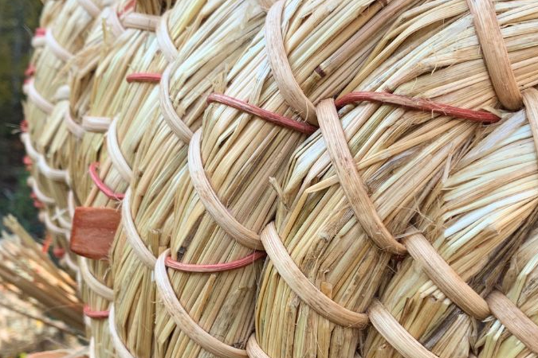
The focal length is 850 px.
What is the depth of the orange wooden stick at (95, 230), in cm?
34.6
